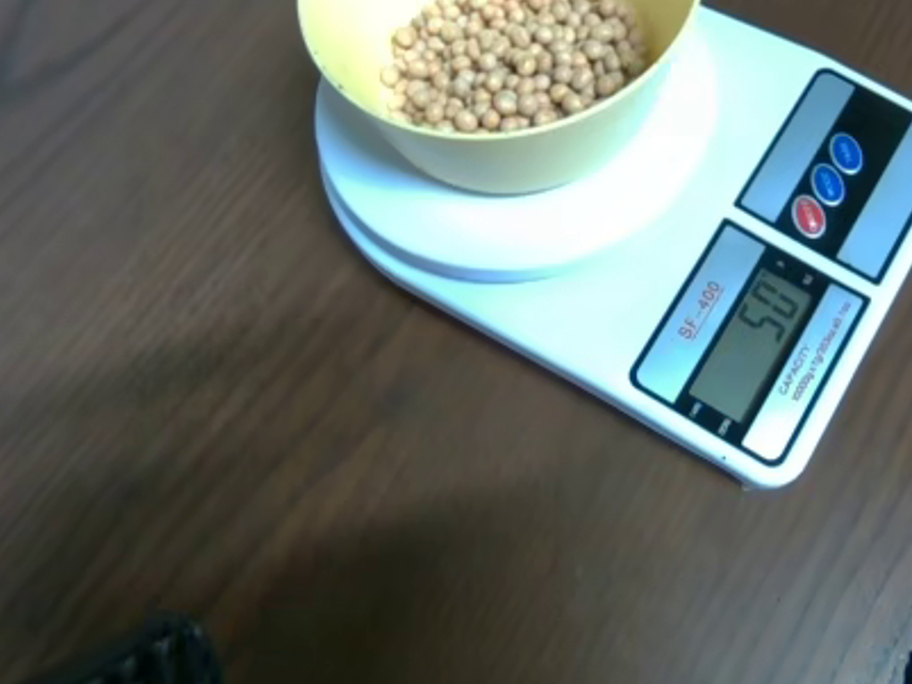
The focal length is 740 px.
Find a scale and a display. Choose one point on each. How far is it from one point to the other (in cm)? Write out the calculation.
Scale: pixel (690, 278), depth ≈ 24.7 cm
Display: pixel (772, 310), depth ≈ 24.3 cm
Offset across the image ≈ 2.9 cm
Depth offset = 24.7 - 24.3 = 0.4 cm
Distance = √(offset across the image² + depth offset²) = √(2.9² + 0.4²) = 2.9 cm
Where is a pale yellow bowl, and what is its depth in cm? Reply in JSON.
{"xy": [533, 160], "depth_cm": 21.4}
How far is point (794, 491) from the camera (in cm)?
24.0
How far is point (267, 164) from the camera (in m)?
0.302
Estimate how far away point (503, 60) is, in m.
0.251
